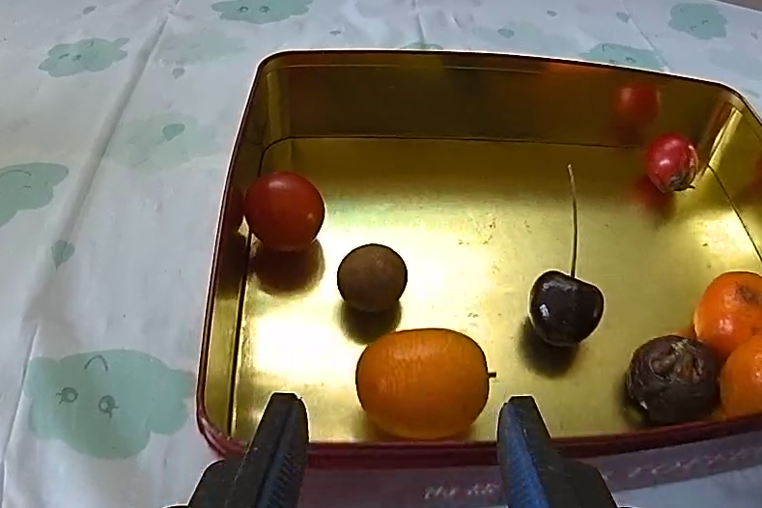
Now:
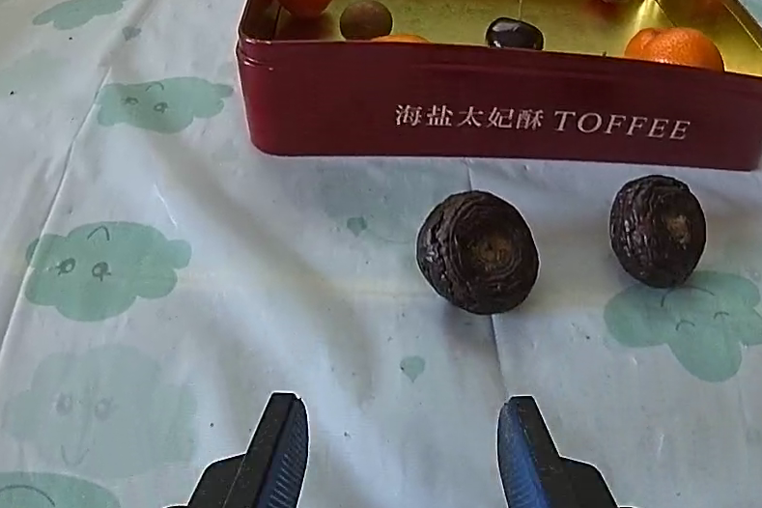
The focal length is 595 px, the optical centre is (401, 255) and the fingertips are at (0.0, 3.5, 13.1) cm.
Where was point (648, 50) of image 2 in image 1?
[741, 344]
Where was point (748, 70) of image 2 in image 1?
out of view
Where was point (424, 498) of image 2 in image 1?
out of view
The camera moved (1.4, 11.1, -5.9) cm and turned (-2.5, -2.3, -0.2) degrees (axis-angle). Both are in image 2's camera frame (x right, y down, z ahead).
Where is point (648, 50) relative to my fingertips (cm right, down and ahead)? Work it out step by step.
Match in image 1: (741, 344)
Lens distortion: too large to triangulate
Depth by eye ~ 21.8 cm
Right of the camera ~ 10.1 cm
Down from the camera ~ -8.4 cm
Offset = (right, down, depth) - fingertips = (10.1, -8.4, 21.8) - (0.0, 3.5, 13.1) = (10.1, -11.9, 8.7) cm
If I closed now, would that point be between the fingertips? no
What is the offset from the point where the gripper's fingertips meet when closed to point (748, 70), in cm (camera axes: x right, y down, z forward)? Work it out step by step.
Match in image 1: out of view, so can't triangulate
Depth by eye ~ 24.8 cm
Right of the camera ~ 17.2 cm
Down from the camera ~ -9.2 cm
Offset = (right, down, depth) - fingertips = (17.2, -9.2, 24.8) - (0.0, 3.5, 13.1) = (17.2, -12.7, 11.7) cm
If I closed now, would that point be between the fingertips? no
